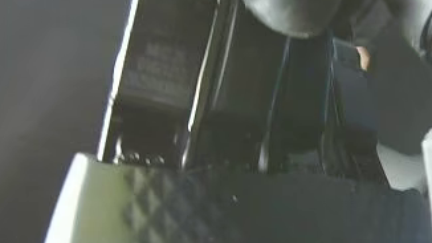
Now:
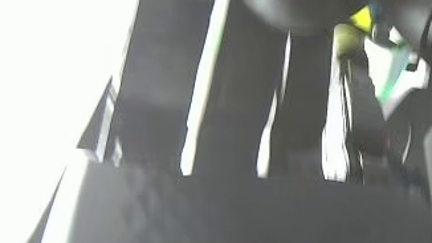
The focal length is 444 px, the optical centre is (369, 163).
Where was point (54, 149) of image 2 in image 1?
out of view
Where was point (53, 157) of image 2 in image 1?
out of view
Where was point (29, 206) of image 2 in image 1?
out of view
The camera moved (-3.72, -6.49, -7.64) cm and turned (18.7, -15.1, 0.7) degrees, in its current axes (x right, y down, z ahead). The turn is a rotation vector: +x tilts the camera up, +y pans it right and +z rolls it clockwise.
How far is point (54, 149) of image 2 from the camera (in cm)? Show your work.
Same point in image 1: out of view, so can't triangulate
Depth by eye ≈ 56.7 cm
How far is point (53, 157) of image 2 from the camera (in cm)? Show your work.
Same point in image 1: out of view, so can't triangulate
Depth by eye ≈ 57.0 cm
